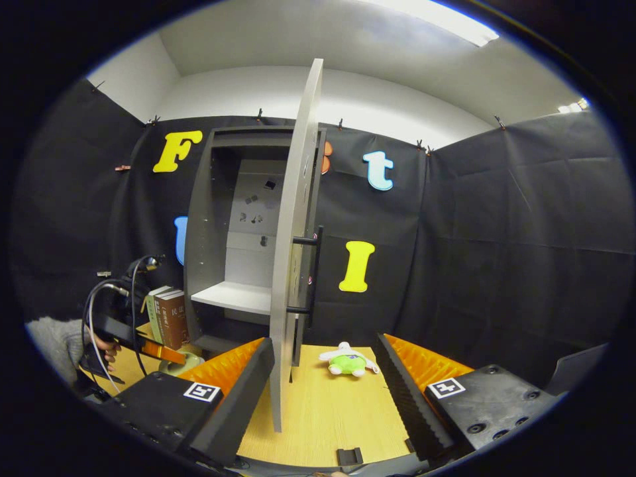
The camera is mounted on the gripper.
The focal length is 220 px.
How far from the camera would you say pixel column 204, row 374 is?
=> 8.1 centimeters
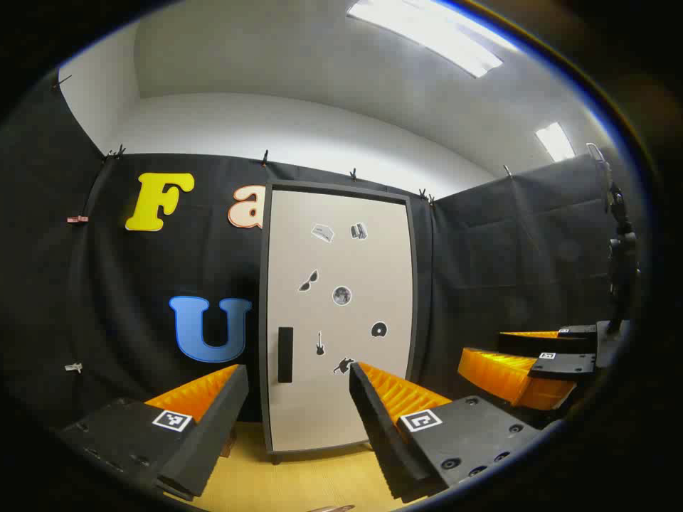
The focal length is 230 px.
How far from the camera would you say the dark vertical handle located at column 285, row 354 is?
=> 46.0 centimeters
